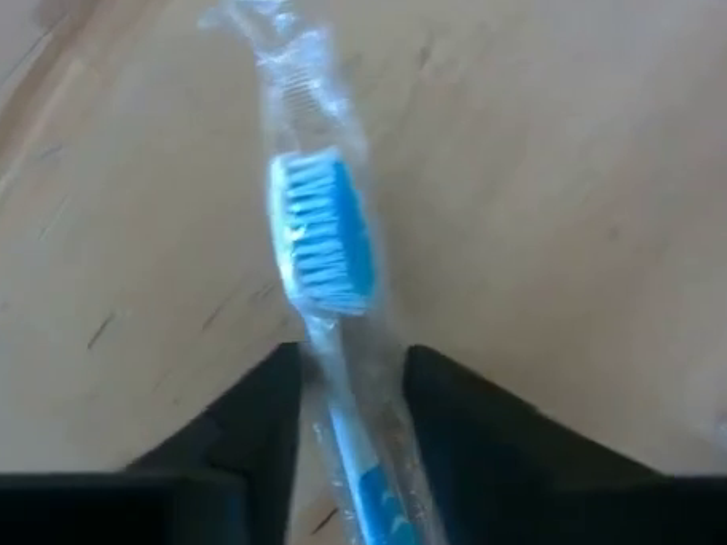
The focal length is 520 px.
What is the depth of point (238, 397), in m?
0.080
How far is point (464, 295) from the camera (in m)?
0.097
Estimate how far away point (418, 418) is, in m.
0.097
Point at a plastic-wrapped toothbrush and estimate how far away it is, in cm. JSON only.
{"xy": [324, 246], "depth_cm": 8.7}
